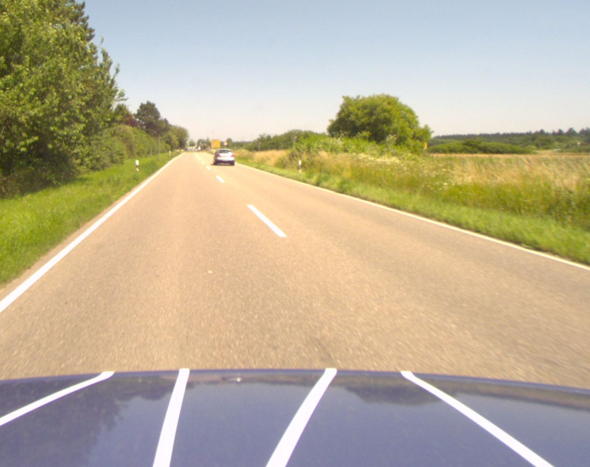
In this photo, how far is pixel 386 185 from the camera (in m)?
17.8

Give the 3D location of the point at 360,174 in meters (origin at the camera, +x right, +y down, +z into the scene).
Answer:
(2.57, -2.58, 19.60)

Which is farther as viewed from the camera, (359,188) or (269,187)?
(269,187)

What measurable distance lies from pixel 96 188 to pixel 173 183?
4.14m

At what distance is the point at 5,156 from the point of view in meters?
14.8

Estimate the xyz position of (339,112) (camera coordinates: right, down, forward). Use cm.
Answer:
(347, -1001, 3674)

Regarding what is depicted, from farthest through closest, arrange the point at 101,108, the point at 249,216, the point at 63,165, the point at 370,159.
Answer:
the point at 370,159 > the point at 63,165 > the point at 101,108 > the point at 249,216

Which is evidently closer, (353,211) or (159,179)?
(353,211)

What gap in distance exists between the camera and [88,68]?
16.2 m

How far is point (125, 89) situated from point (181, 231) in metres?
16.2

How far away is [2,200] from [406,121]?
29463 millimetres

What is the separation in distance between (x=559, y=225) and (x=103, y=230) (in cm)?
930

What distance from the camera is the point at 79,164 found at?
2413 cm

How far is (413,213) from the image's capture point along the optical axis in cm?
1177

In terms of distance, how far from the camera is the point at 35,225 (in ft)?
26.5

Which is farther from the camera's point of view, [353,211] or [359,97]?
[359,97]

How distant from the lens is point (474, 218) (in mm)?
10925

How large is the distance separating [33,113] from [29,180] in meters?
3.98

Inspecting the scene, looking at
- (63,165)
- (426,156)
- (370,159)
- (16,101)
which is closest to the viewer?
(16,101)

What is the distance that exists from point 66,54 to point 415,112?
27558 mm

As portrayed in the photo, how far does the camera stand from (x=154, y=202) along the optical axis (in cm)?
1254

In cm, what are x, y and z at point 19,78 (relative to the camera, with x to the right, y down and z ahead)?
(-888, -487, 1187)

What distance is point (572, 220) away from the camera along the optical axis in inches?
408
